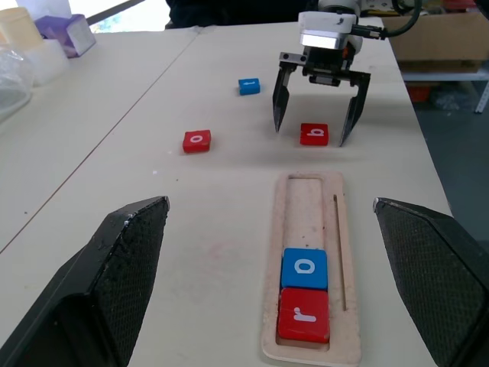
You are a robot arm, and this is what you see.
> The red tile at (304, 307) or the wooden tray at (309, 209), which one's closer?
the red tile
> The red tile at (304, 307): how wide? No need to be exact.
0.03 metres
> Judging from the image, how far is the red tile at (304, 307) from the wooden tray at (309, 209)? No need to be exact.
0.09 metres
